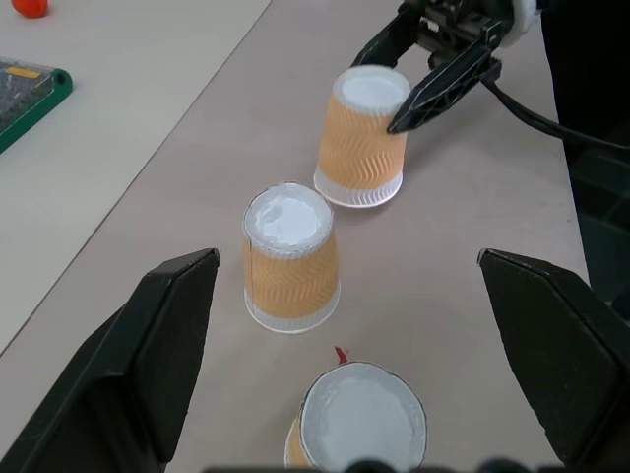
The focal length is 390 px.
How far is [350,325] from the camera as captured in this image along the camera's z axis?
26.8cm

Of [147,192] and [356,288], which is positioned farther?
[147,192]

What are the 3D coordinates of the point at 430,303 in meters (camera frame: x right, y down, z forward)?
(0.084, 0.047, 0.279)

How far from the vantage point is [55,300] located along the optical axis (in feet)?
0.921

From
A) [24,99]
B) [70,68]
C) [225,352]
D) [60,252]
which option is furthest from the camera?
[70,68]

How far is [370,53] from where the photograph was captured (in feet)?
1.005

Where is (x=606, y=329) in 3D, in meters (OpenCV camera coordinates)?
(0.048, 0.015, 0.063)

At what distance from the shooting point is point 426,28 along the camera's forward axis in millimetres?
307

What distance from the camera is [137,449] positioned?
6.5cm

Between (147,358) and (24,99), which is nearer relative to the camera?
(147,358)

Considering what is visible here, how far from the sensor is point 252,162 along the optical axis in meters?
0.369

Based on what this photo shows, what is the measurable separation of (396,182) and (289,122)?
149 millimetres

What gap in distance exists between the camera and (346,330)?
0.870 ft

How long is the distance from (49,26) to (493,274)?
0.678 meters

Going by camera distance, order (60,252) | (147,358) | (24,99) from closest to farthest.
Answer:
(147,358) < (60,252) < (24,99)

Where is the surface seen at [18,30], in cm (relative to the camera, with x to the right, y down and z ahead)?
(-41.0, -28.9, 53.0)

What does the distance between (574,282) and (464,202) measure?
280mm

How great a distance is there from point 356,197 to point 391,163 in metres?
0.039

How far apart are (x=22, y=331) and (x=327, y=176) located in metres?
0.247

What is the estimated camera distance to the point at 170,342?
0.071 meters

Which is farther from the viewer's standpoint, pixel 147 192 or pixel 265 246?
pixel 147 192

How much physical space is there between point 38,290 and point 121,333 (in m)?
0.282

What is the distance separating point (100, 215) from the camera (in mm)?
329
